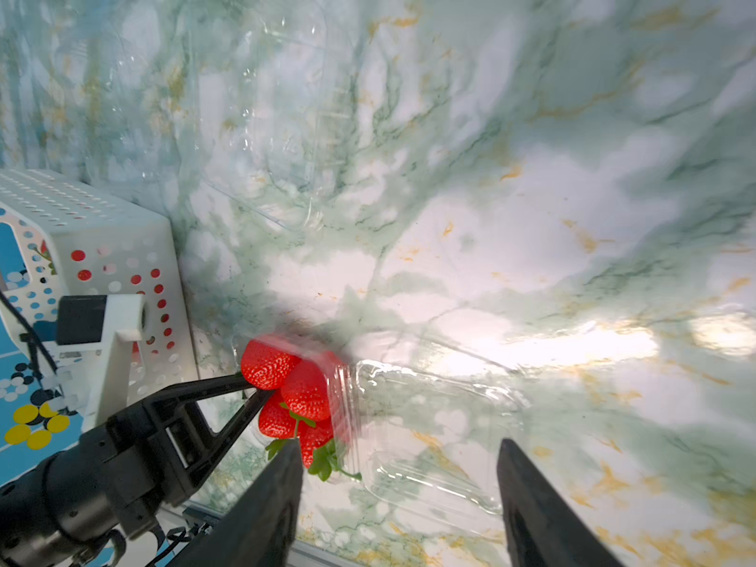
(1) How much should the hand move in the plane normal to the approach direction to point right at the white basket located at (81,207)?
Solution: 0.257 meters to the left / 0.020 meters up.
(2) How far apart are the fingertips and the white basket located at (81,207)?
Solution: 0.323 meters.
